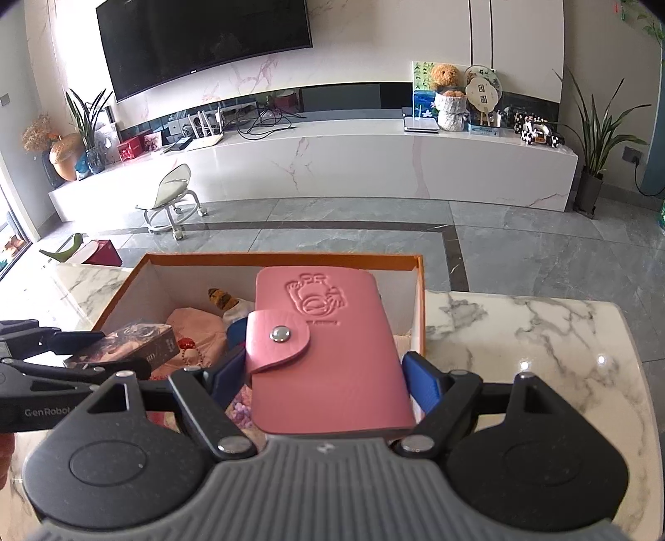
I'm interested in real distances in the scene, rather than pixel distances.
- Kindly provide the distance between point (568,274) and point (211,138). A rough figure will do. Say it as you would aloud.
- one thousand six hundred ninety-six millimetres
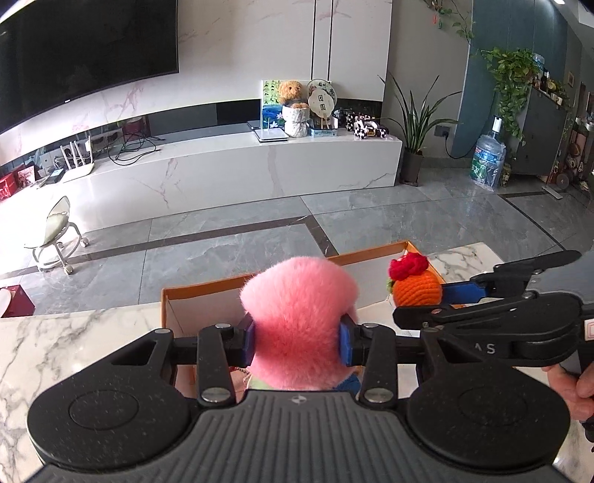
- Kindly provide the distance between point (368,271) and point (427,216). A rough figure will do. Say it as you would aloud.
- one thousand two hundred twenty-four millimetres
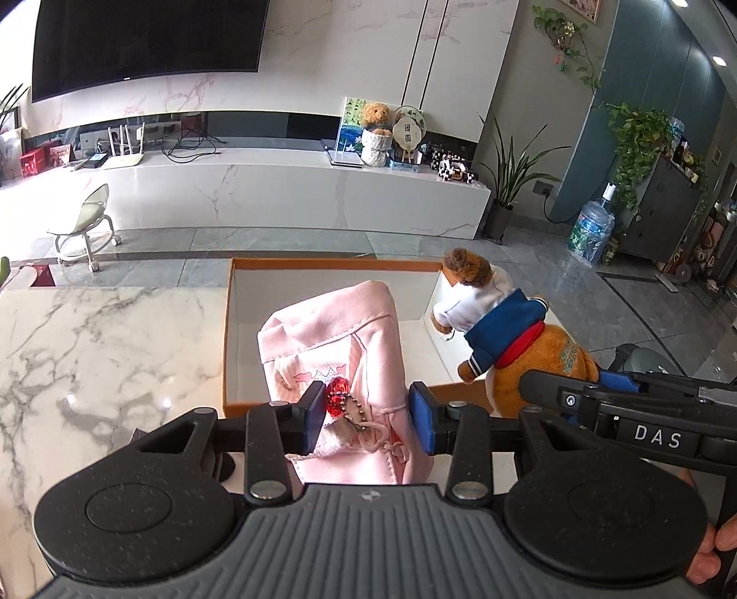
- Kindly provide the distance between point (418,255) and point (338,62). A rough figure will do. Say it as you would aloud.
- nine hundred eighty-seven millimetres
